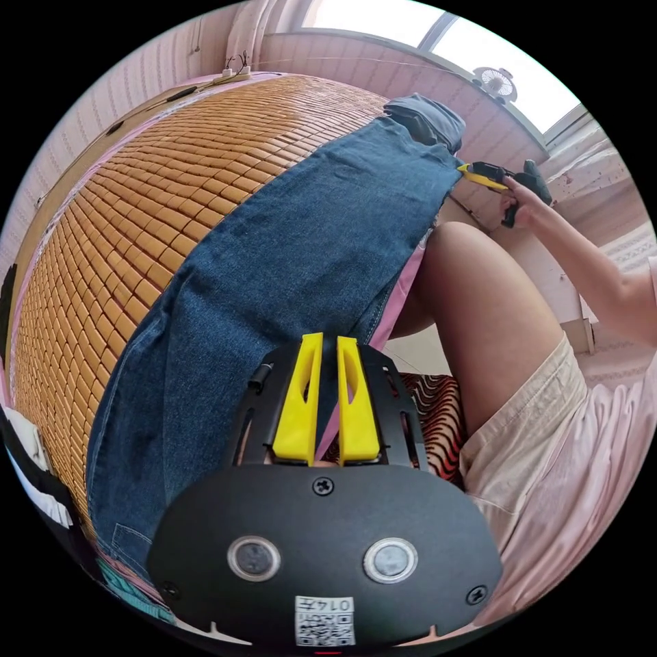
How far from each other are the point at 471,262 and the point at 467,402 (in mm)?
265

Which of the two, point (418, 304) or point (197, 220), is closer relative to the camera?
point (197, 220)

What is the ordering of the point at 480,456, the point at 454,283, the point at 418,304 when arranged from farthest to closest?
the point at 418,304 > the point at 454,283 > the point at 480,456

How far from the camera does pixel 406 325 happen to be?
0.555 m

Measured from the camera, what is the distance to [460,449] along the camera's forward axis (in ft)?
0.926

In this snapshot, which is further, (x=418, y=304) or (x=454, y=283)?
(x=418, y=304)

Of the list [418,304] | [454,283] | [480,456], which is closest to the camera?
[480,456]

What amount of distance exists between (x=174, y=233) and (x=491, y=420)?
2.028ft

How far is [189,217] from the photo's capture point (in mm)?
244

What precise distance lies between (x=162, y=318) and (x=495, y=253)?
1.942ft

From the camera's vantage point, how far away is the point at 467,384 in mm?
292

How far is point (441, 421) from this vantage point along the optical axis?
292 mm

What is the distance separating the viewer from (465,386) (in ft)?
0.968

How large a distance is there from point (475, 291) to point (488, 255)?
0.092m

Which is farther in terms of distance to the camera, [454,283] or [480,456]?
[454,283]

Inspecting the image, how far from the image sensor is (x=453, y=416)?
0.957 feet

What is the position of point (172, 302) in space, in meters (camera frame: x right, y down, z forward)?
(-0.227, -0.047, 0.212)

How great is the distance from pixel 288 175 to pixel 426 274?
1.130 feet

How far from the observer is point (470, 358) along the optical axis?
0.954ft

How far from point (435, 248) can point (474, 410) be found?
13.08 inches

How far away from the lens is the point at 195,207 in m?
0.248

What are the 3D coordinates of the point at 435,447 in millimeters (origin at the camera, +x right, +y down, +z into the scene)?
(180, 197, 276)

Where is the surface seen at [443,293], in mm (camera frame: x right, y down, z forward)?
(226, -86, 352)
